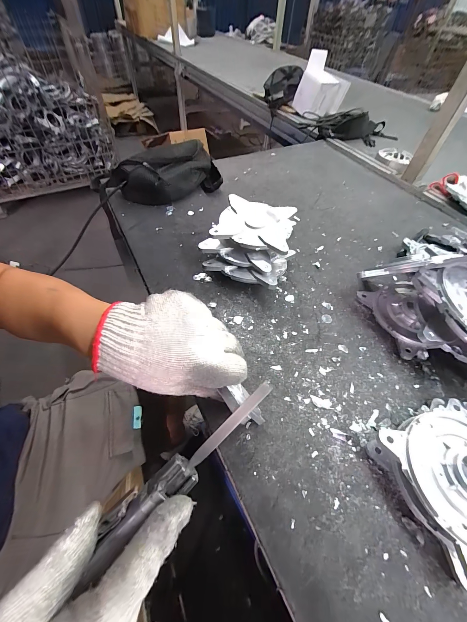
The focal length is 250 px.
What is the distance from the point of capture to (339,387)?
1.226ft

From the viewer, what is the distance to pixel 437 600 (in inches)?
9.85

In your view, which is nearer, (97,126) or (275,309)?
(275,309)

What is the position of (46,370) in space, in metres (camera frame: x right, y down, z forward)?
(-0.786, 0.252, 1.056)

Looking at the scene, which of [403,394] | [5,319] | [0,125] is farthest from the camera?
[0,125]

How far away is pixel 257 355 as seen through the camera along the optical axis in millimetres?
398

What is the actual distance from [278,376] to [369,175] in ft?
2.37

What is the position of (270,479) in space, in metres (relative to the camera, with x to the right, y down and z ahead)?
(0.045, 0.203, 0.303)

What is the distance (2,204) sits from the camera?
1.57 m

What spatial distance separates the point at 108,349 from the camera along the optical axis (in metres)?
0.22

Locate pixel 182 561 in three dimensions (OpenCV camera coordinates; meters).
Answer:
(-0.155, 0.760, 0.759)

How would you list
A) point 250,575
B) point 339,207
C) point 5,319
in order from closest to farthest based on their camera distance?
point 5,319
point 339,207
point 250,575

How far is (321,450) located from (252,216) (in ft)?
1.31

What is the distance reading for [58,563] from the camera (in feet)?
0.54

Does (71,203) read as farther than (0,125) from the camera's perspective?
Yes

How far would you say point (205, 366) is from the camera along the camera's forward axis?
8.34 inches

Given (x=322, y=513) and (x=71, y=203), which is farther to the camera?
(x=71, y=203)

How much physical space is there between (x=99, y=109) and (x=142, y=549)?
220.3cm

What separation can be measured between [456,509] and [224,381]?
279mm

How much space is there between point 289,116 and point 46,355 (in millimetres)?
1428

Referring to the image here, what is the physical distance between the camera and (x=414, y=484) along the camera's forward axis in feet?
0.89

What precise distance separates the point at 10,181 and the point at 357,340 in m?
2.09

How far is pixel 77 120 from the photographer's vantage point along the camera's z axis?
59.92 inches
